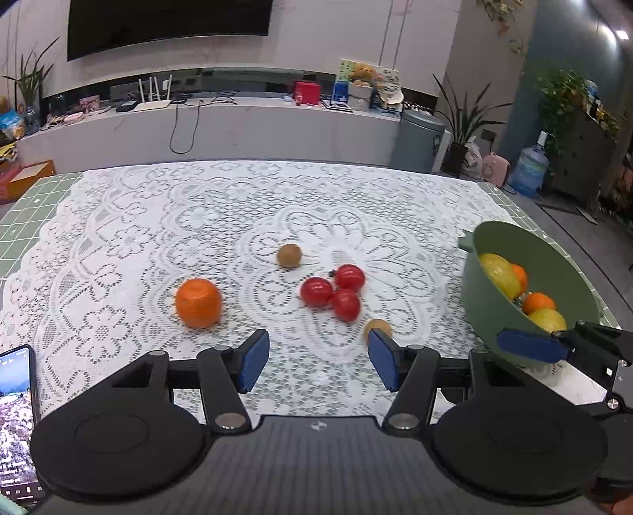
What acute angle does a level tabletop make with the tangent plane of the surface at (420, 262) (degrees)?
0

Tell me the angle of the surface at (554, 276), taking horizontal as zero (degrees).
74

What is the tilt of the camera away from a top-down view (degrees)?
50

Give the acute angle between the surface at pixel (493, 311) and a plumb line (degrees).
13

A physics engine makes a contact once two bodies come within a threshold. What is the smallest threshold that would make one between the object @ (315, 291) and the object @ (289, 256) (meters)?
0.038

